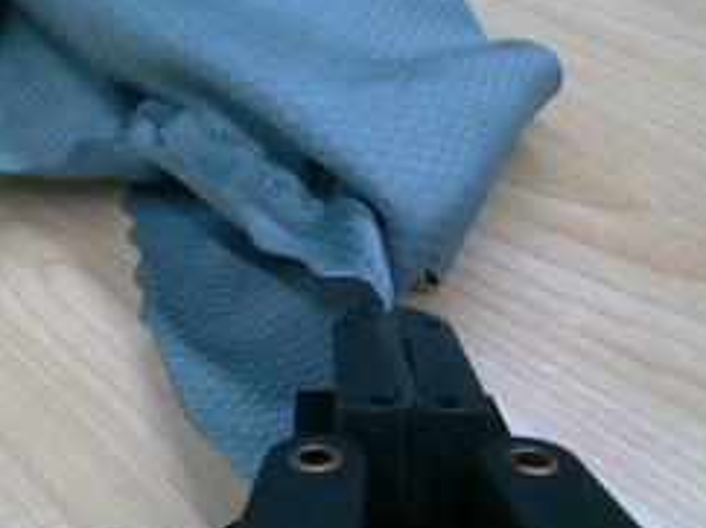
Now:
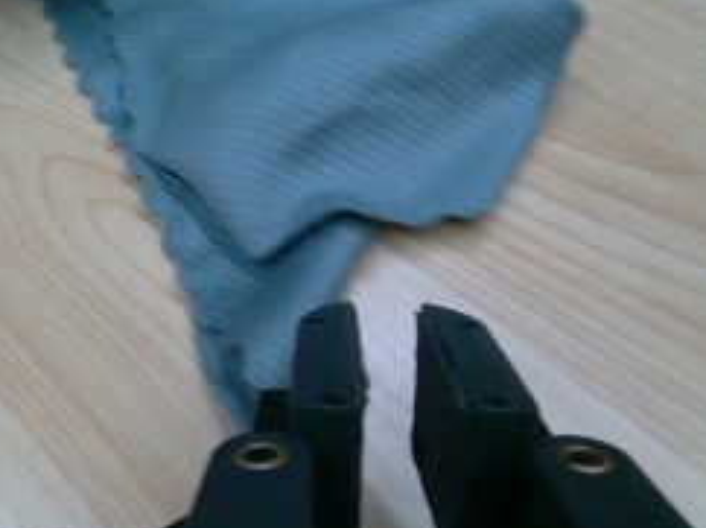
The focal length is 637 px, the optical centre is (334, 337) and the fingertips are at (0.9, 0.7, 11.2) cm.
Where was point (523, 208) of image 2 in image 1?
[478, 253]
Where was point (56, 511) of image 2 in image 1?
out of view
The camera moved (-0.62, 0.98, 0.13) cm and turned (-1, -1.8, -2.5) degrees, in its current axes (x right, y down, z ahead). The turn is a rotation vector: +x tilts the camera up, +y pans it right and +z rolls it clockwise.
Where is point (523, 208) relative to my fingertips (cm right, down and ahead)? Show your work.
In image 1: (478, 253)
Lens distortion: small
Without the rotation = (478, 253) rotated by (1, 1.8, 2.5) degrees = (503, 248)
Parallax in y = 248 − 208 = 40 px
Pixels from centre = 248 − 337 = -89 px
Depth = (focal length × move down − pixels from centre × move ahead) / parallax = (637 × 0.98 − (-89) × 0.13) / 40 = (624.26 − (-11.57)) / 40 = 635.83 / 40 = 15.9 cm
Right of the camera = (x − centre x) × depth / focal length = (523 − 334) × 15.9 / 637 = 4.7 cm
Down from the camera = (y − centre y) × depth / focal length = (208 − 337) × 15.9 / 637 = -3.2 cm
From the fingertips = (right, down, depth) − fingertips = (4.7, -3.2, 15.9) − (0.9, 0.7, 11.2) = (3.8, -3.9, 4.7) cm
Between the fingers? no
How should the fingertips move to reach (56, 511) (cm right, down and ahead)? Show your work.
In image 1: out of view, so can't triangulate
Estimated depth ≈ 12.2 cm
Right of the camera = (x − centre x) × depth / focal length = (56 − 334) × 12.2 / 637 = -5.3 cm
Down from the camera = (y − centre y) × depth / focal length = (511 − 337) × 12.2 / 637 = 3.3 cm
From the fingertips = (right, down, depth) − fingertips = (-5.3, 3.3, 12.2) − (0.9, 0.7, 11.2) = (-6.2, 2.6, 1.0) cm
Between the fingers? no
